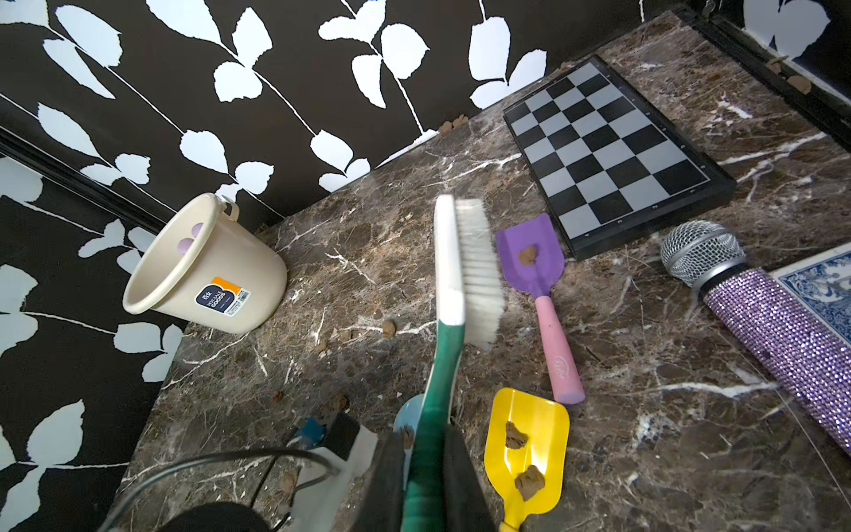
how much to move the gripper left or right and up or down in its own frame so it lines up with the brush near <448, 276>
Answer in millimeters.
11 millimeters to the right, 29 millimeters up.
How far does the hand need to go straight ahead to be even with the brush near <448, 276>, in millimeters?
53 millimeters.
